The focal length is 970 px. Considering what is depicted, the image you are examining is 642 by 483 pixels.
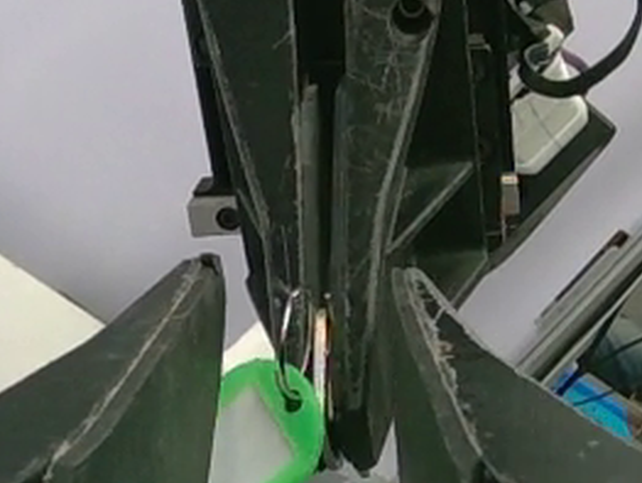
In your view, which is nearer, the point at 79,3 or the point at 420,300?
the point at 420,300

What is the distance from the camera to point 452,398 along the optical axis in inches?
3.65

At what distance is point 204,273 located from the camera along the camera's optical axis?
0.448 feet

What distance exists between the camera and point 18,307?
82.1 centimetres

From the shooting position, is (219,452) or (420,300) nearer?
(420,300)

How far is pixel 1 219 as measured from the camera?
0.901 metres

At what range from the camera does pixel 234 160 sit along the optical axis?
22.0cm

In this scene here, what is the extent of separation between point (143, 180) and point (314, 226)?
0.718 metres

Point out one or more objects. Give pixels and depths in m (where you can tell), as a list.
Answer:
- green key (260, 442): 0.148 m
- ring (300, 305)

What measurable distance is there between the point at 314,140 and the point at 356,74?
0.014 metres

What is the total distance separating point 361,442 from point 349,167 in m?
0.047

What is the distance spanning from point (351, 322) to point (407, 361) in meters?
0.053

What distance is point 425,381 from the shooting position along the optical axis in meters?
0.098

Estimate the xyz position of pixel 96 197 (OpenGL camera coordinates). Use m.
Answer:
(-0.204, 0.041, -0.880)

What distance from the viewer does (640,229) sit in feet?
2.637

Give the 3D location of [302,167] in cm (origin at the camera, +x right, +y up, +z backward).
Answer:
(-0.3, 1.3, -17.3)

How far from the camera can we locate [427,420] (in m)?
0.088

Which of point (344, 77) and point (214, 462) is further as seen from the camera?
point (344, 77)
